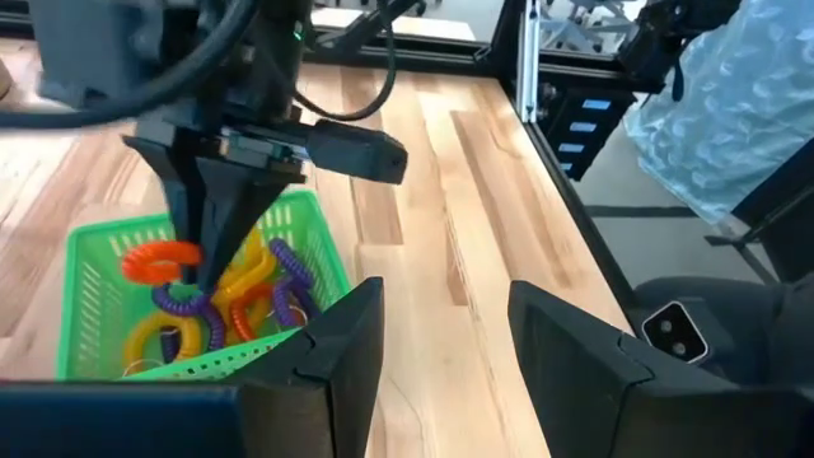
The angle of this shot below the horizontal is 47°.
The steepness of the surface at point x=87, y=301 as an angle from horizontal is 77°.
